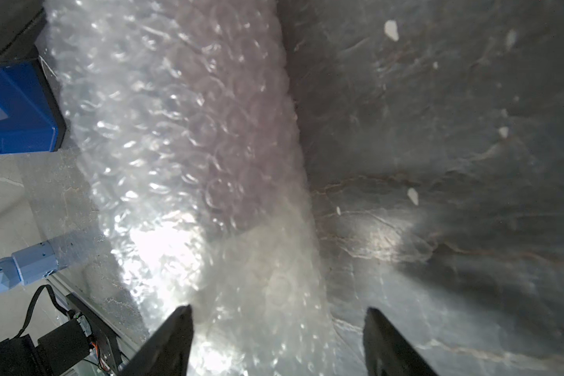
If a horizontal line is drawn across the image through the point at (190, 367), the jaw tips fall above it.
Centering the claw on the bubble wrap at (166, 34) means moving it 3.7cm left and 8.7cm up.
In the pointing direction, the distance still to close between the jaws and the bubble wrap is 2.9cm.
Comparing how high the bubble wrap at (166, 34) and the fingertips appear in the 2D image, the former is higher.
